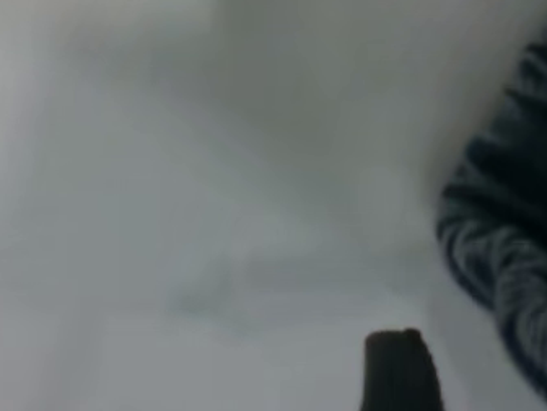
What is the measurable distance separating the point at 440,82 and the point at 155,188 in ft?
0.128

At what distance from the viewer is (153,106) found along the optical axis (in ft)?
0.409

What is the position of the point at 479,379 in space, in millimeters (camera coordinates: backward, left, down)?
(-141, -29, 24)

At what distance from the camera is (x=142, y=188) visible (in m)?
0.128

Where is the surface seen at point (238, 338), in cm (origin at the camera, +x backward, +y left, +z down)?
(-13.5, 0.5, 1.8)

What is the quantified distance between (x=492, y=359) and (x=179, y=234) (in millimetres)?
48

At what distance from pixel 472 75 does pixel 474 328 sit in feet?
0.116

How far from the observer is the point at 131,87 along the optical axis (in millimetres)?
124

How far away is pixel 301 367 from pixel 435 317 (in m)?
0.020

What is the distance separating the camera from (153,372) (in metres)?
0.135

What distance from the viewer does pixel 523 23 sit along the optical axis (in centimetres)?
12.7

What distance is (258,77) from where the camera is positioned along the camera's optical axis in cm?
12.5

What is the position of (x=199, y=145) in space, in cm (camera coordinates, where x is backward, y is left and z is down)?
(-12.7, 0.9, -0.8)

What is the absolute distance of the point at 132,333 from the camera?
13.3 centimetres

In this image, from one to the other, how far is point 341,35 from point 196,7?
0.019m

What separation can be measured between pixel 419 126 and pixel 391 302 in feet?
0.081

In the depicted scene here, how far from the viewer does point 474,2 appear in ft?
0.413

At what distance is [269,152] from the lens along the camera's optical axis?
5.05 inches
